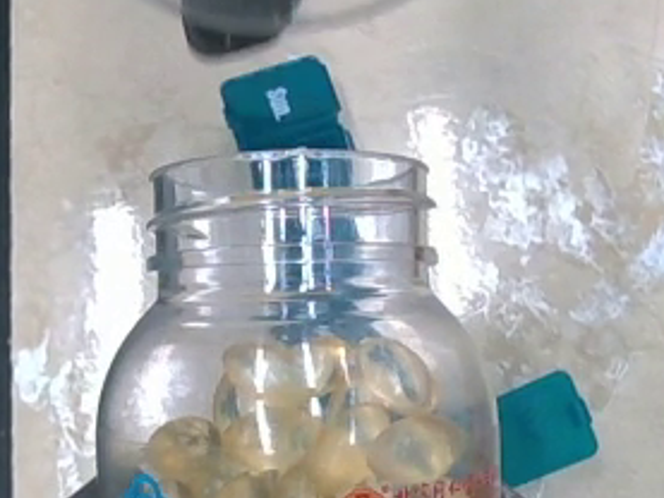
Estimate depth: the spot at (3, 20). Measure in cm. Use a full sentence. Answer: The camera is separated from the spot at (3, 20) by 39.6 cm.
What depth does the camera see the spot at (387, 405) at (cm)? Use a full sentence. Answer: The depth of the spot at (387, 405) is 10.2 cm.
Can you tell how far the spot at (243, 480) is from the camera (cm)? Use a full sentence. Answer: Relative to the camera, the spot at (243, 480) sits at a depth of 9.8 cm.
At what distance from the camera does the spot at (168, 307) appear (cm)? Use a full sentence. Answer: The spot at (168, 307) appears at a camera distance of 11.3 cm.
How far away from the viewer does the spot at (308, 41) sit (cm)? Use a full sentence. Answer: Looking through the camera, the spot at (308, 41) is about 38.8 cm away.
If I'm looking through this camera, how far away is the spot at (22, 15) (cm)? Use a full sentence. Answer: The scene depth at the spot at (22, 15) is 39.6 cm.
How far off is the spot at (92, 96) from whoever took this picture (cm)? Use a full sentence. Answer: The spot at (92, 96) sits 38.0 cm from the camera.
